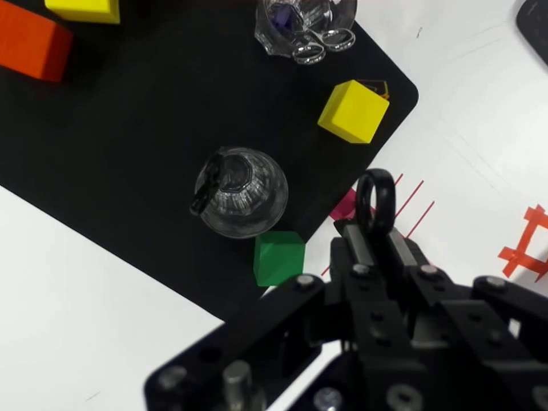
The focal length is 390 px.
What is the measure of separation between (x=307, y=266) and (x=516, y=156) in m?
0.323

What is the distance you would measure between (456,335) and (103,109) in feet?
1.330

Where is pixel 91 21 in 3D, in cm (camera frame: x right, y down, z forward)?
(-17.4, -17.6, 38.5)

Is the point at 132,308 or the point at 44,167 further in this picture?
the point at 132,308

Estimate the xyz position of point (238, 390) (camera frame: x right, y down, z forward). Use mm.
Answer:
(-7, 39, 84)

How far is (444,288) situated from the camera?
0.381 ft

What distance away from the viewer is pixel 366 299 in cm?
10.8

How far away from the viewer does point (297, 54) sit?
0.995 feet

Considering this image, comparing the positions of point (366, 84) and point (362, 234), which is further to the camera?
point (366, 84)

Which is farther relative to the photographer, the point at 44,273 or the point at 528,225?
the point at 528,225

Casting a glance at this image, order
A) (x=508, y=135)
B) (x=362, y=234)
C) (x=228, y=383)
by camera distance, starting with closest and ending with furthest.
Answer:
1. (x=228, y=383)
2. (x=362, y=234)
3. (x=508, y=135)

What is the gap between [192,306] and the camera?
1.566ft

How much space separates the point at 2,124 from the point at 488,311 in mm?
449

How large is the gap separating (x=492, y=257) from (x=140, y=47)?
1.727ft

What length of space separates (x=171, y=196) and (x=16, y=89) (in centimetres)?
17.5

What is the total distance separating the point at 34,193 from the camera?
0.416 meters

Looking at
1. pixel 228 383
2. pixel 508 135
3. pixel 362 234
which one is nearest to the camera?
pixel 228 383

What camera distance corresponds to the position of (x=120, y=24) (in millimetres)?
393

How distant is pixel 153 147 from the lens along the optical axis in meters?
0.426

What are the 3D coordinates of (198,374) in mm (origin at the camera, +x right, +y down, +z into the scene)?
(-16, 36, 84)

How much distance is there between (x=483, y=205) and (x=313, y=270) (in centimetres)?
25.5

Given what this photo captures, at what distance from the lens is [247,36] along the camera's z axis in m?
0.416

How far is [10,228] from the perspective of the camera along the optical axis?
0.420m
